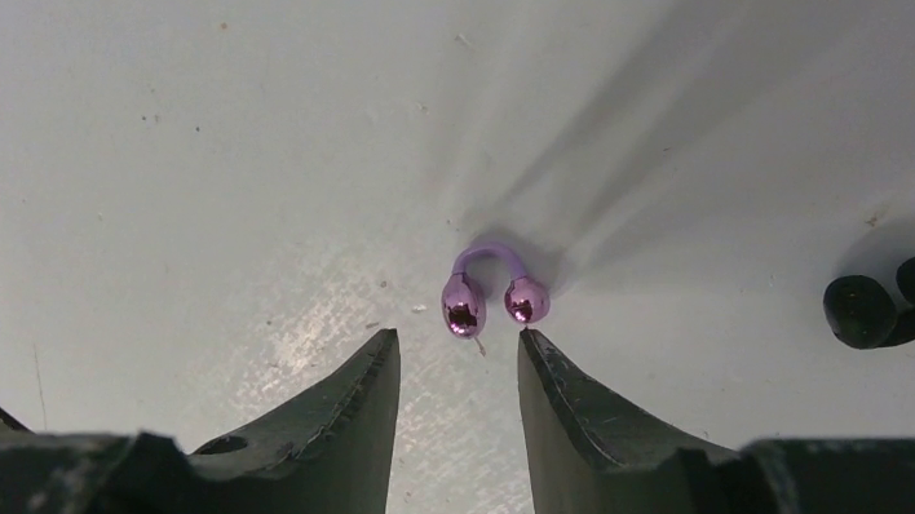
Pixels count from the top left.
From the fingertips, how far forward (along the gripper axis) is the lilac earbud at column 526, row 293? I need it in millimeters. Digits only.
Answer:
12
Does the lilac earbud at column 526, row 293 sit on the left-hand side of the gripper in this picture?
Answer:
No
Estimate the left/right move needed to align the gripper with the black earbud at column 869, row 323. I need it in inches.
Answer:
3.7 right
